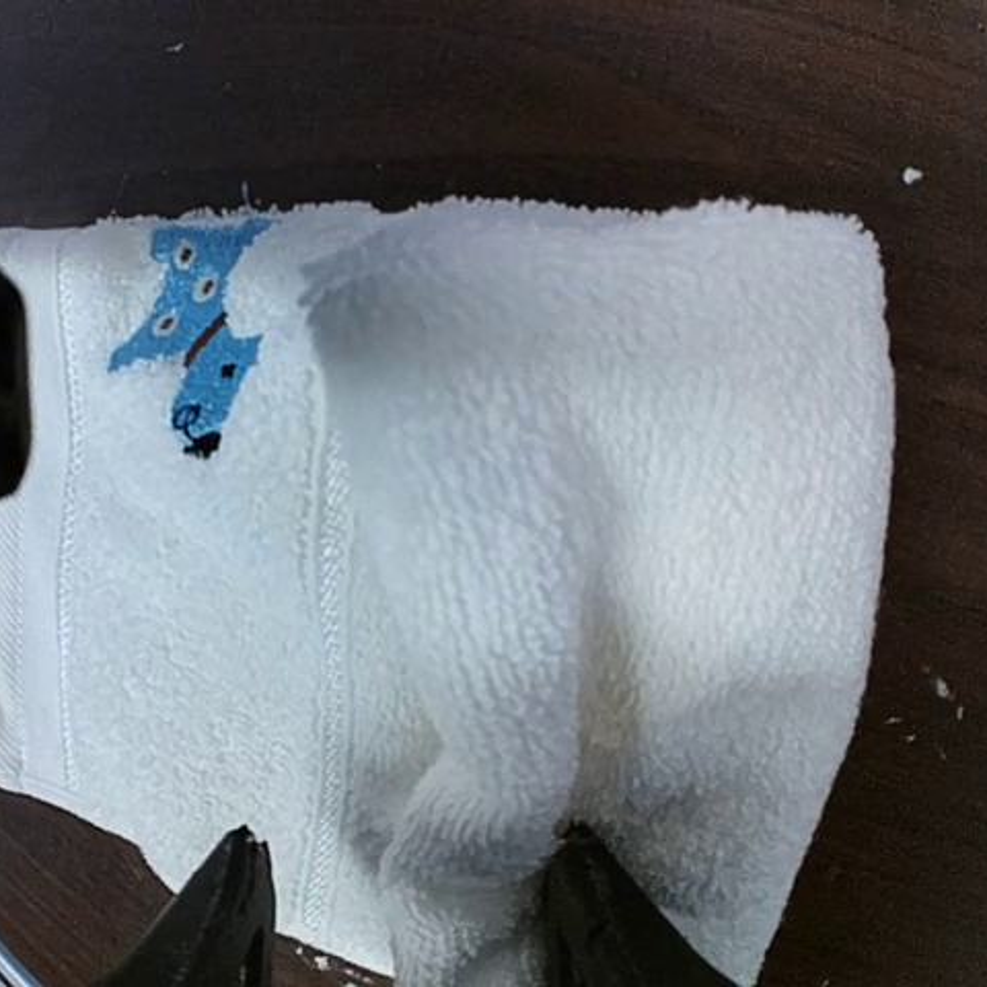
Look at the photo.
end effector aim correction toward the towel located at (443, 533) = right: 0.3 cm, up: 5.6 cm
the towel located at (443, 533) depth = 6.7 cm
